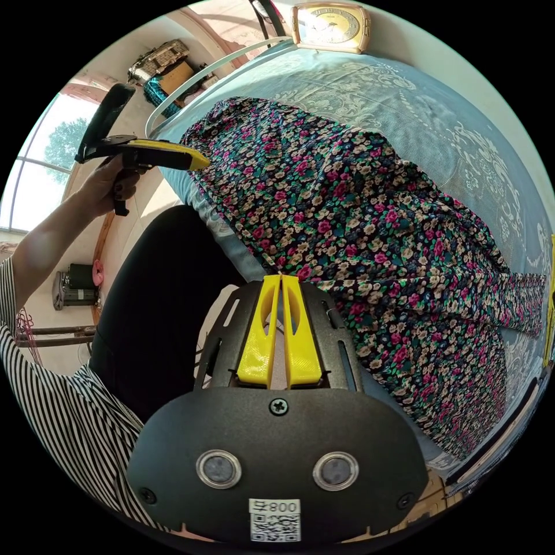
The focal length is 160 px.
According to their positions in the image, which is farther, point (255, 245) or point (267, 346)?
point (255, 245)

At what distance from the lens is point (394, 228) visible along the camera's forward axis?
0.182 m

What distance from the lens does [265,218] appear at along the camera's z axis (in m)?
0.233

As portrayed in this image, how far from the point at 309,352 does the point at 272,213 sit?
0.212 metres

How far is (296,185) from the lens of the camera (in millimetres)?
224

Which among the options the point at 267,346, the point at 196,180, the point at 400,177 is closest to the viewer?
the point at 267,346

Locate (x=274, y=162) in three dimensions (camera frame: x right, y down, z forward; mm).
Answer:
(-7, -204, 235)

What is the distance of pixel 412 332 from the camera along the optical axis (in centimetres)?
16.7

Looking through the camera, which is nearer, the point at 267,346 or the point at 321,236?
the point at 267,346

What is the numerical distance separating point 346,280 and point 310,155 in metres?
0.206

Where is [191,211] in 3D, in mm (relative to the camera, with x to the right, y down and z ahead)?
(-166, -133, 265)

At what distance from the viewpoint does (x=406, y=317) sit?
17.3cm

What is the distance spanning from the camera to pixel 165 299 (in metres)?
0.197

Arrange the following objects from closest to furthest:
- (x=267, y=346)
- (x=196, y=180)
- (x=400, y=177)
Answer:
(x=267, y=346) → (x=400, y=177) → (x=196, y=180)

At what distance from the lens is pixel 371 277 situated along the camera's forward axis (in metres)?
0.190

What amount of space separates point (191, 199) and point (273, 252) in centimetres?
21.7

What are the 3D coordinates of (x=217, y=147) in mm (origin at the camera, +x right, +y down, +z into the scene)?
(-140, -304, 277)

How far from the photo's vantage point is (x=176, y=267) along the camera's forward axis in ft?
0.720

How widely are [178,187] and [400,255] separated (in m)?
0.474

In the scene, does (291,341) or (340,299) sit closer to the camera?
(291,341)

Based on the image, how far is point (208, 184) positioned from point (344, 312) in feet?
1.034

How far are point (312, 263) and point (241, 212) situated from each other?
138mm

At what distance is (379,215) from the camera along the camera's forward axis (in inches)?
7.47
